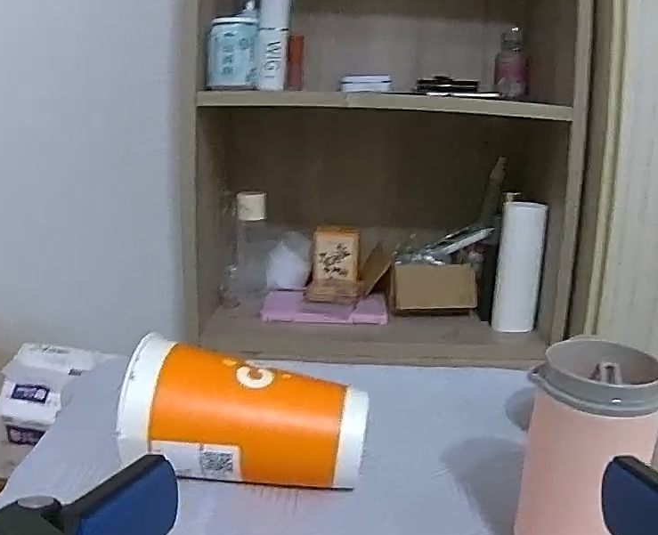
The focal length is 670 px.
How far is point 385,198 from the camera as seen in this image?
42.55 inches

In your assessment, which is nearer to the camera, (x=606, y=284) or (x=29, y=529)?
(x=29, y=529)

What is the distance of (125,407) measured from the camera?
352 mm

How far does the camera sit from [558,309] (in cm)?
83.7

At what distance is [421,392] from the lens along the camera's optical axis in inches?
20.41

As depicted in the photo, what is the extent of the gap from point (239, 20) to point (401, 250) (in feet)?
1.506

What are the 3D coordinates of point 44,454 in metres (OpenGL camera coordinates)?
(-0.192, -0.121, -0.401)

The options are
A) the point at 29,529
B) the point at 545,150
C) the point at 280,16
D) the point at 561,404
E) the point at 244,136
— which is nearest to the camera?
the point at 29,529

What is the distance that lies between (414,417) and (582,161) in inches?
18.50

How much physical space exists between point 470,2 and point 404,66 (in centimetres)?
15.3

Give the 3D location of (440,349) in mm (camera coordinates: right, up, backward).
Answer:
(145, -106, -854)

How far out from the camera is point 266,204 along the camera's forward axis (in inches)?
42.82

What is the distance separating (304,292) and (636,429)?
0.737m

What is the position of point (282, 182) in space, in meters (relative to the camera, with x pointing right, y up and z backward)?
(-0.076, 0.140, -1.078)

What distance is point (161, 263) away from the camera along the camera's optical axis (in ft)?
3.922

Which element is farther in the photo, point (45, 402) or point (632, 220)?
point (45, 402)

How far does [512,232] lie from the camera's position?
874 mm

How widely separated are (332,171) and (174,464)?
76.7 centimetres

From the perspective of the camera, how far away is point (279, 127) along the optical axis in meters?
1.053

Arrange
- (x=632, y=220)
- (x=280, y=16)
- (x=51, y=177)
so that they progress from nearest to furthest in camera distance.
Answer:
(x=632, y=220) → (x=280, y=16) → (x=51, y=177)

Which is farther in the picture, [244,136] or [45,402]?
[244,136]

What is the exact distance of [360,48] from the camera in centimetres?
102.6

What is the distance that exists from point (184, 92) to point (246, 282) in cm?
31.8
